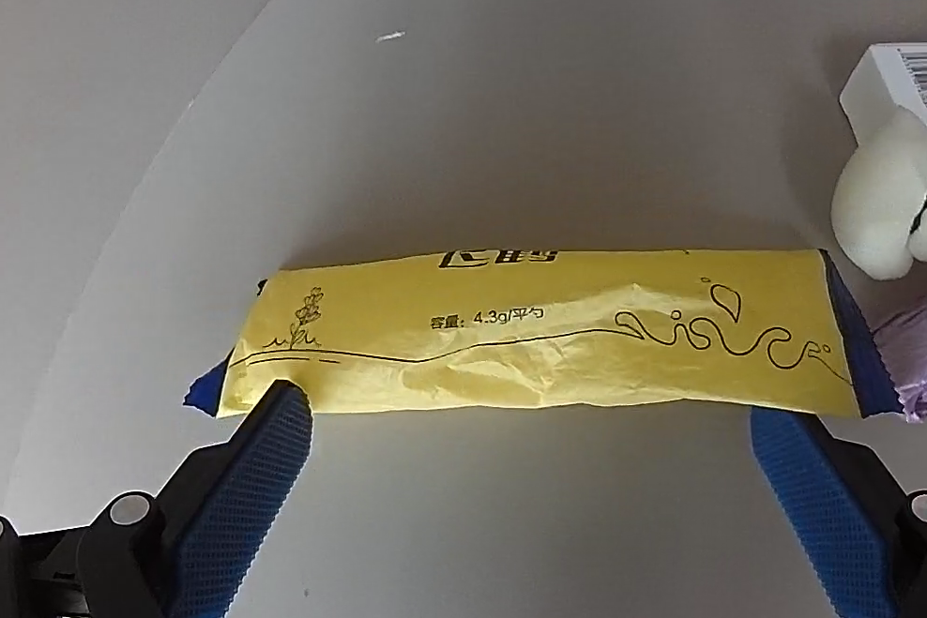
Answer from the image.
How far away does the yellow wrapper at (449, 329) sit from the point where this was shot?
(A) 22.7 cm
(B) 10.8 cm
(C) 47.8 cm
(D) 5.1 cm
(B)

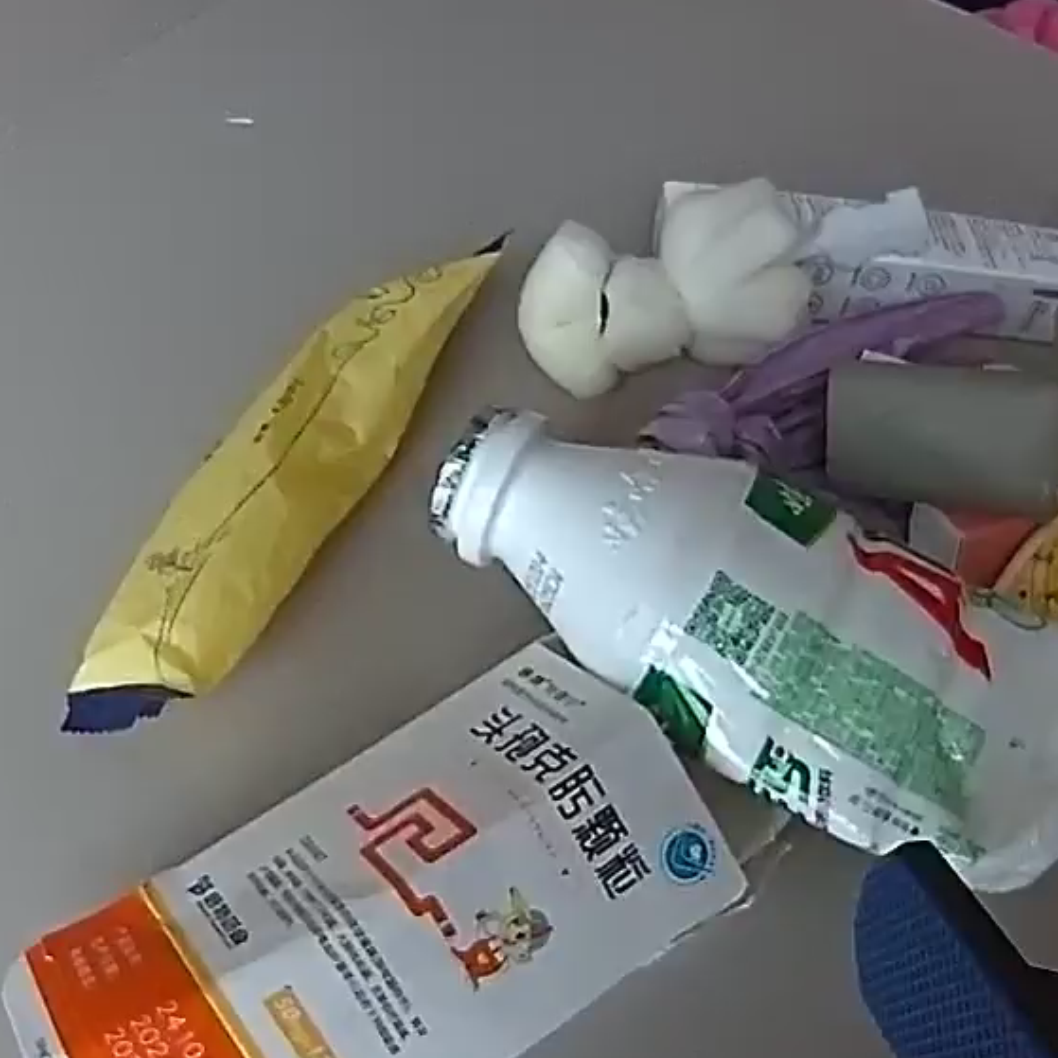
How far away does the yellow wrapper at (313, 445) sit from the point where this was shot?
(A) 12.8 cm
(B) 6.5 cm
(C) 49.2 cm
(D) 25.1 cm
(D)

